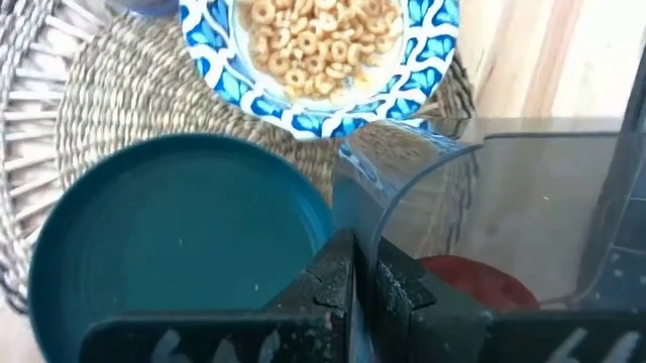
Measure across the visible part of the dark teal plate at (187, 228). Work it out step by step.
Real span ≈ 18.1 cm
Opposite edges: (30, 275), (316, 191)
Apparent span = √((316 - 30)² + (275 - 191)²) = 298 px
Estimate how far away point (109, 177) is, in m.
0.207
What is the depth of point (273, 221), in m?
0.236
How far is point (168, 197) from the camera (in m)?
0.223
